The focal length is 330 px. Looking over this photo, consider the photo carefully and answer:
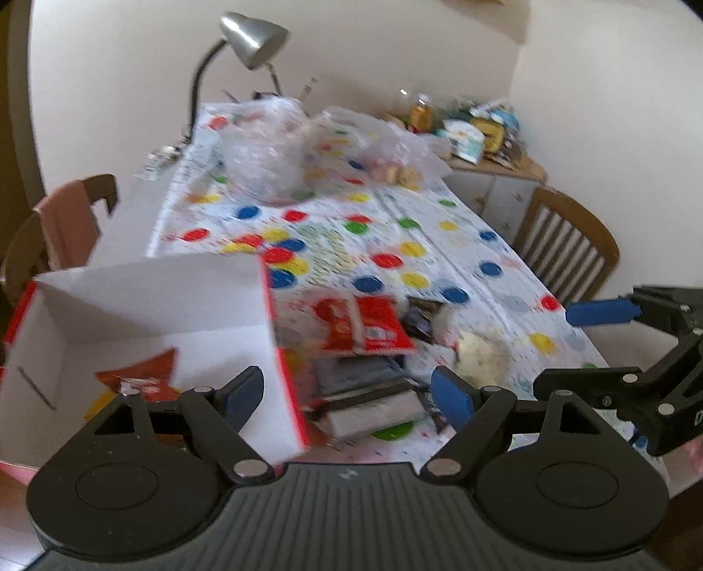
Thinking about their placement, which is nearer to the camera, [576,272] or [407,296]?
[407,296]

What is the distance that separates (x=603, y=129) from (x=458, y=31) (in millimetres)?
616

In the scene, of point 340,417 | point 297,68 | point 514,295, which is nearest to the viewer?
point 340,417

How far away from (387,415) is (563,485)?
10.24 inches

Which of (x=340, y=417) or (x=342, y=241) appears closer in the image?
(x=340, y=417)

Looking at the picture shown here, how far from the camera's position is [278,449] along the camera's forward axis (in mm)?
266

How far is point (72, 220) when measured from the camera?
20.98 inches

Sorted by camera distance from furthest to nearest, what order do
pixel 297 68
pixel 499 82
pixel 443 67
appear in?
pixel 499 82 → pixel 443 67 → pixel 297 68

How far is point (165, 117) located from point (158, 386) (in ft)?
2.979

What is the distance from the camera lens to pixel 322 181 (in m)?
0.690

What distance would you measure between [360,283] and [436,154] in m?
0.428

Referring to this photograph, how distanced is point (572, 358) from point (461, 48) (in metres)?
1.121

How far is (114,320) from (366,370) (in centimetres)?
28.4

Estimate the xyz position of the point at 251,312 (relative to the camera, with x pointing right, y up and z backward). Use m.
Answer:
(-0.108, -0.022, -0.355)

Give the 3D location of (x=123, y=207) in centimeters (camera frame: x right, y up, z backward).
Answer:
(-45.1, 16.9, -53.1)

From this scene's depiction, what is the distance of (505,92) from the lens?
3.539ft

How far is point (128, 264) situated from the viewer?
27.1cm

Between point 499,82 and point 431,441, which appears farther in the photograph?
point 499,82

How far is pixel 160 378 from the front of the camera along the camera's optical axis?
23.7 cm

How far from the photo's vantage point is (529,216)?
1.104m

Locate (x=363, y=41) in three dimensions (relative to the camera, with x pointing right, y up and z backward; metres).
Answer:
(0.047, 0.796, -0.822)

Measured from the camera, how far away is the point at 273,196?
1.877 feet

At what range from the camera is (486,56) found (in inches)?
37.34
